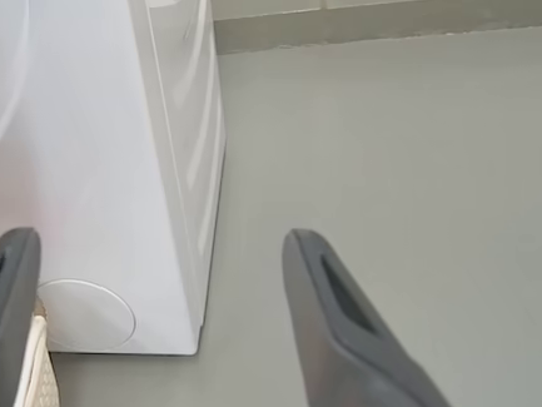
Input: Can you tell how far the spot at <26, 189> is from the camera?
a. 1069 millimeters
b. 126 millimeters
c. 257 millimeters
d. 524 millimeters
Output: d. 524 millimeters
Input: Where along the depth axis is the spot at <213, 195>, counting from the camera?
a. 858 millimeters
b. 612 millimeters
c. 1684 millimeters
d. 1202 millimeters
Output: a. 858 millimeters
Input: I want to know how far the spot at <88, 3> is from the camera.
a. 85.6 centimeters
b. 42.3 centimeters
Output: b. 42.3 centimeters
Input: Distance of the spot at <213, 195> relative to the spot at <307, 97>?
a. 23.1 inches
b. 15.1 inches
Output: b. 15.1 inches
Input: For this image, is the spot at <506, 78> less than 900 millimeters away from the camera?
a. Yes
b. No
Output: b. No
